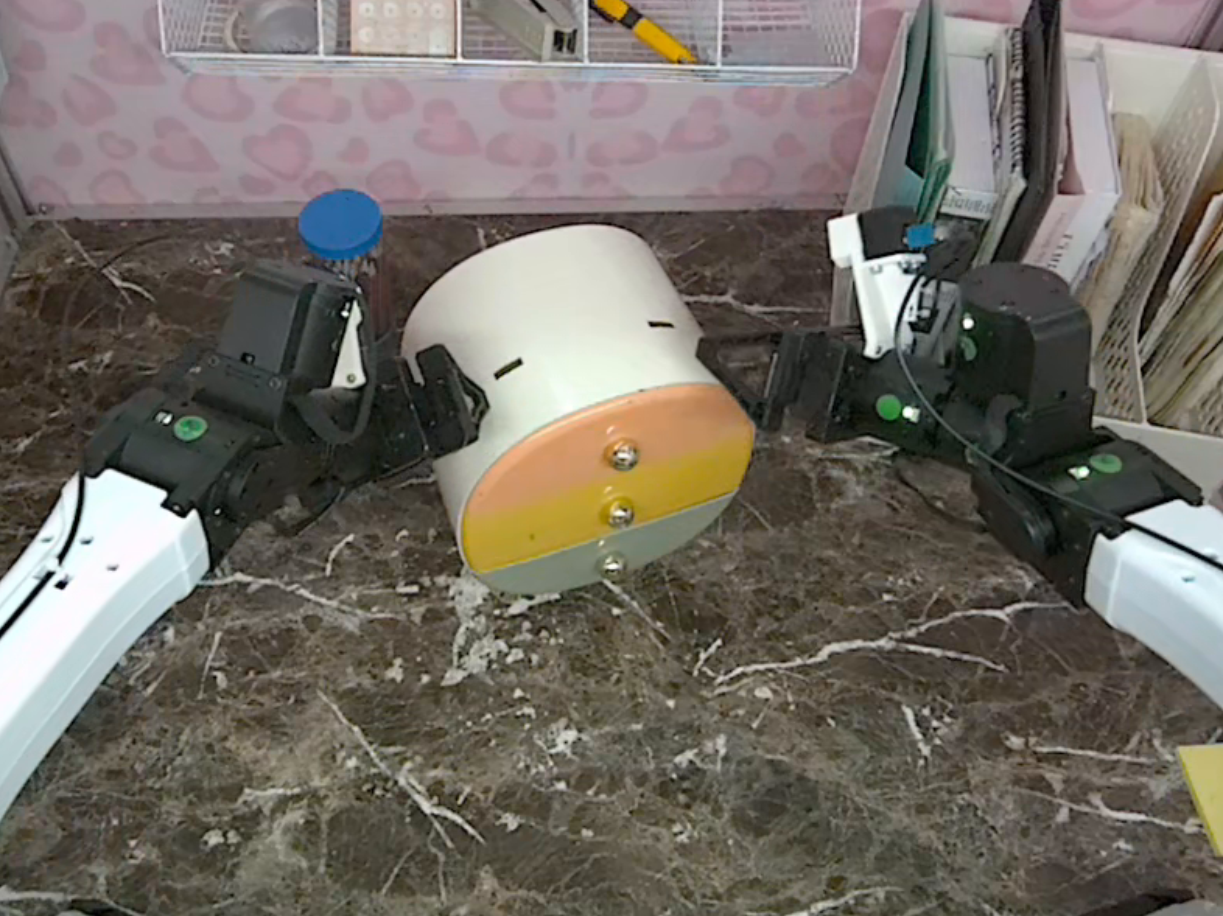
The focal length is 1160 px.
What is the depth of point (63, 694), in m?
0.477
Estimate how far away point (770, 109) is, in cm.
118.2
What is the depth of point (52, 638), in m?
0.470
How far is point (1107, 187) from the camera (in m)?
0.879
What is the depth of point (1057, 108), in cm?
86.6
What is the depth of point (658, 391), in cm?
77.0
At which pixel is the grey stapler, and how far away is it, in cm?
(518, 6), 102.2 cm
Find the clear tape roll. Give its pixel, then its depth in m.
(288, 25), 0.998 m
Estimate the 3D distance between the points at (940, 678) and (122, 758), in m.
0.629
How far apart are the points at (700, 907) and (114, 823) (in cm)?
42.3
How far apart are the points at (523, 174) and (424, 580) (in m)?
0.471
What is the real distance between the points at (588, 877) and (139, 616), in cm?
45.7
